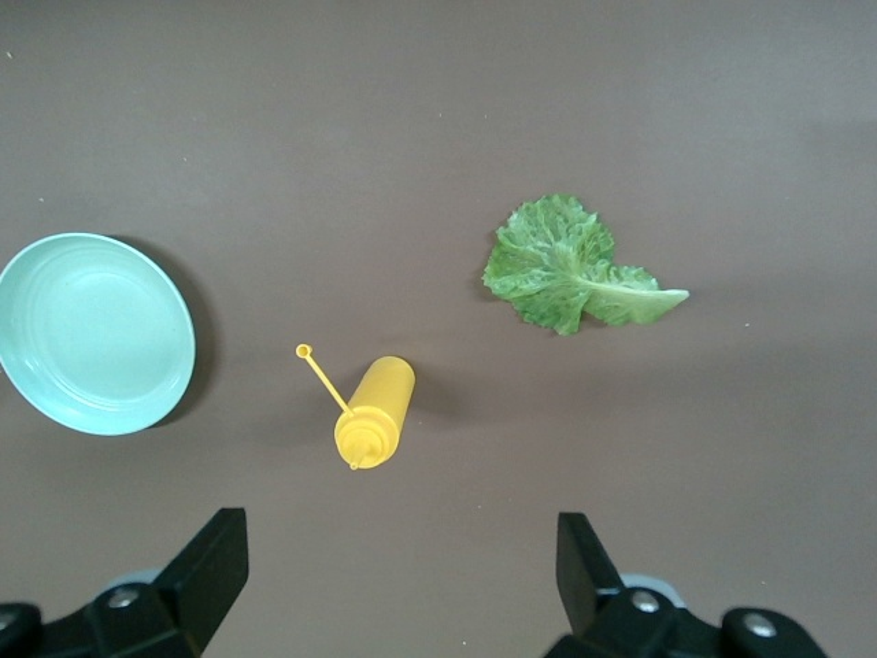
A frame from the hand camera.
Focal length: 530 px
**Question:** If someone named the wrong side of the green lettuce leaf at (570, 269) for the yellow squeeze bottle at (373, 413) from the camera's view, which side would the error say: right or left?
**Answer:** right

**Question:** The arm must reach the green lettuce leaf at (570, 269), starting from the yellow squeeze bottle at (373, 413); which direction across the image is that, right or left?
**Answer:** right

